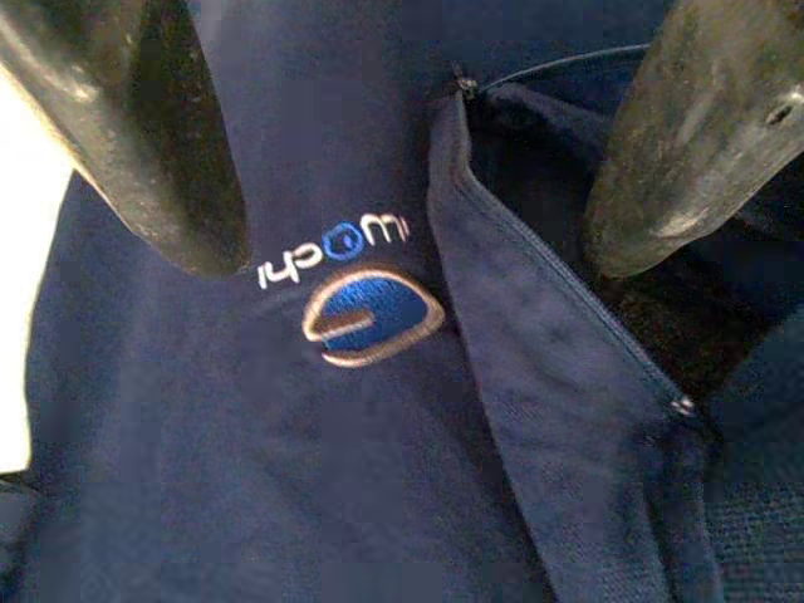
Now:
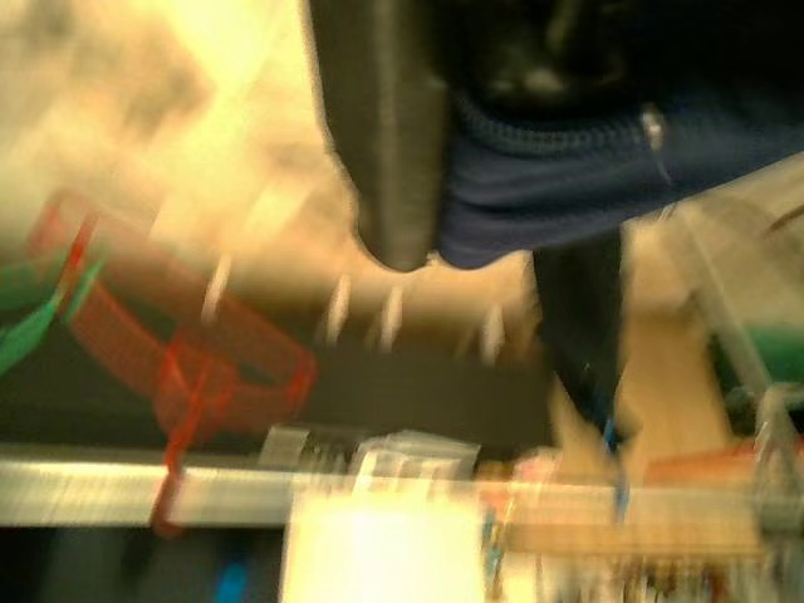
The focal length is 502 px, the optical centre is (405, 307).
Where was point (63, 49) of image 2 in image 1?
out of view
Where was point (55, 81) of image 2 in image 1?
out of view
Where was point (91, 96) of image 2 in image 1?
out of view
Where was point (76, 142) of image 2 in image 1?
out of view
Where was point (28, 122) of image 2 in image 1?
out of view
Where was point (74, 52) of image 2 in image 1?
out of view
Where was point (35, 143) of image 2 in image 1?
out of view
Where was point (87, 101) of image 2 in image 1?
out of view
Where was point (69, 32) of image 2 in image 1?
out of view
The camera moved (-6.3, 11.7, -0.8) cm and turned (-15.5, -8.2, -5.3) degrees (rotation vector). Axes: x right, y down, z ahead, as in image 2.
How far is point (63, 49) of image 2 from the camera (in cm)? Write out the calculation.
Same point in image 1: out of view, so can't triangulate
Depth ≈ 88.4 cm
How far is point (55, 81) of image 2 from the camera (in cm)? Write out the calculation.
Same point in image 1: out of view, so can't triangulate
Depth ≈ 92.9 cm
